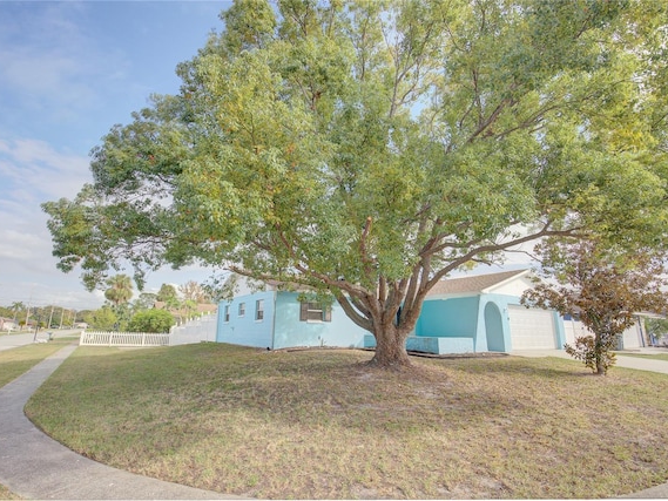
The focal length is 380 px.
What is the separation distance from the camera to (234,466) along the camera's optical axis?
5.06 metres

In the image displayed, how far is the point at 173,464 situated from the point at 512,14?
440 inches

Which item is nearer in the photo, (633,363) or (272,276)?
(272,276)

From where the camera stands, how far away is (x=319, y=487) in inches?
178

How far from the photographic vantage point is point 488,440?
6.19 metres

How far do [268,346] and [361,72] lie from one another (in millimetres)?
12539

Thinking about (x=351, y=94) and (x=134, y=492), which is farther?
(x=351, y=94)

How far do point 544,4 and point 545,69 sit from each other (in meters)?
1.28

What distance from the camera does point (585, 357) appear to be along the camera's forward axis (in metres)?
12.0

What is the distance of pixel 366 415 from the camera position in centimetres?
727

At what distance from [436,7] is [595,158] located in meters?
5.04

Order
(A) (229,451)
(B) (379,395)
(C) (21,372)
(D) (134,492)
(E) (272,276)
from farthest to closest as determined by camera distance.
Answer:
1. (C) (21,372)
2. (E) (272,276)
3. (B) (379,395)
4. (A) (229,451)
5. (D) (134,492)

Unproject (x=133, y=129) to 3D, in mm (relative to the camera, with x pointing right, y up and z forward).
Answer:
(-5211, 3132, 9704)

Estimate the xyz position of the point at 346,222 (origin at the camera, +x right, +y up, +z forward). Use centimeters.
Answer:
(25, 58, 782)

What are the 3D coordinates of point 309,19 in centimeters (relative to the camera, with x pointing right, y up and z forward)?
(-69, 633, 1040)

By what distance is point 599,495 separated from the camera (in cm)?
456

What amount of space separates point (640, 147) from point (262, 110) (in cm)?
780

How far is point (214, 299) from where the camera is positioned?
13398 millimetres

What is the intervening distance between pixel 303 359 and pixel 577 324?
19.1 metres

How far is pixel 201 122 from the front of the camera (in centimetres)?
768

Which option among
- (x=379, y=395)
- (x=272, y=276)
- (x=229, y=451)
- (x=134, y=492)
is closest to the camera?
(x=134, y=492)

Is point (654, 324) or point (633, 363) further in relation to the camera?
point (654, 324)

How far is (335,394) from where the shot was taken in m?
8.64
